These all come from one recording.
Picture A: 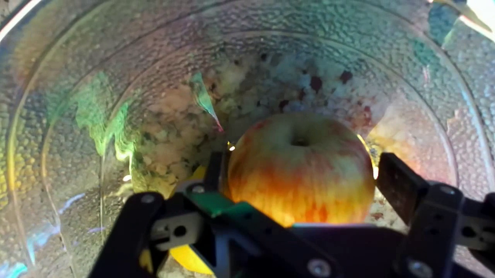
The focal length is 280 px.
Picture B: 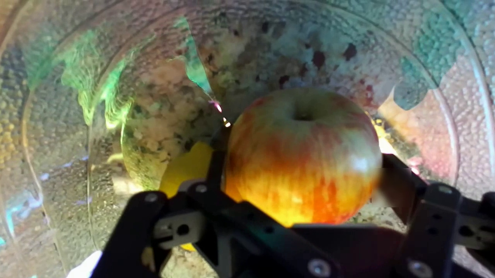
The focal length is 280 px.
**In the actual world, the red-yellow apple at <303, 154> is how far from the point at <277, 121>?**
Approximately 22 millimetres

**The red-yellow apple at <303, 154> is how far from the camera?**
Approximately 127 millimetres

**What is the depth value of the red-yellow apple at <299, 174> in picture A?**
Approximately 134 millimetres

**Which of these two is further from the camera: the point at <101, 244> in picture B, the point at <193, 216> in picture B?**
The point at <101, 244> in picture B

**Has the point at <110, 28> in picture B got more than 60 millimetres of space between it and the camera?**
Yes

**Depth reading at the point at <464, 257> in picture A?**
Approximately 186 millimetres

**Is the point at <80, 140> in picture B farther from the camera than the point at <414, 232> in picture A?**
Yes

